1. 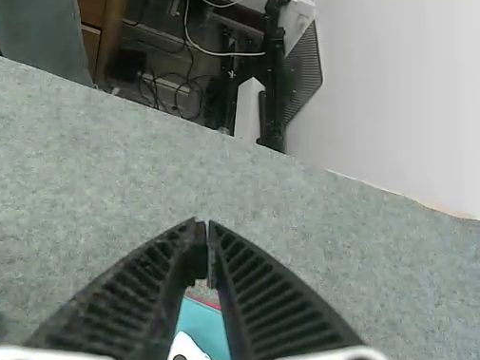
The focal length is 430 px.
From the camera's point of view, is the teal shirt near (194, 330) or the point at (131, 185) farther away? the point at (131, 185)
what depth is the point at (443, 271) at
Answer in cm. roughly 49.7 cm
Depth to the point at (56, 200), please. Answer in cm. roughly 37.6 cm
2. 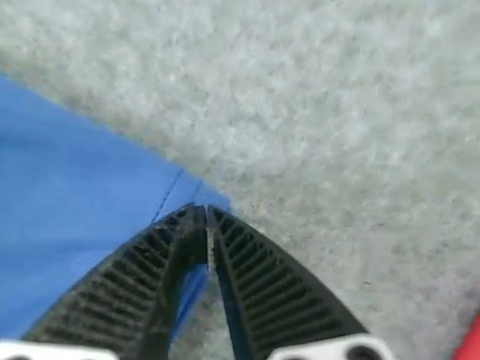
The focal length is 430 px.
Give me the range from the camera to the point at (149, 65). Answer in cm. roughly 15.3 cm
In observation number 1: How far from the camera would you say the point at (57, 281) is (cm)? roughly 34.6 cm
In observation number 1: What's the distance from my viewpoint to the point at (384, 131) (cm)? roughly 79.2 cm
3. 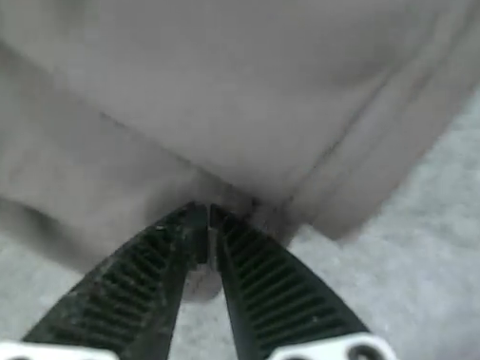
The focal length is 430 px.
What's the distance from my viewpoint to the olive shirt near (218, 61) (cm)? roughly 13.6 cm
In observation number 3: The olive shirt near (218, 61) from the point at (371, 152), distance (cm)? roughly 6.0 cm
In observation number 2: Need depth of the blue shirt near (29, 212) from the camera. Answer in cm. roughly 14.1 cm
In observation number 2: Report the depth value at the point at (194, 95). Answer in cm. roughly 15.6 cm
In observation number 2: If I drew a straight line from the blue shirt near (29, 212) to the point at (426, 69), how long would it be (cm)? roughly 15.1 cm
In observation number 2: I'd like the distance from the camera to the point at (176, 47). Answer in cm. roughly 15.4 cm
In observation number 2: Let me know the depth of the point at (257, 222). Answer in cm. roughly 16.2 cm
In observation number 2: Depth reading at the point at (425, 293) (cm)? roughly 17.2 cm
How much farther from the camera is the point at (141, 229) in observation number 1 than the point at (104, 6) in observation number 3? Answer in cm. 26.2 cm
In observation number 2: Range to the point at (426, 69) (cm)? roughly 16.4 cm
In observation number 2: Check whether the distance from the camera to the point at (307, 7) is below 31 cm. yes
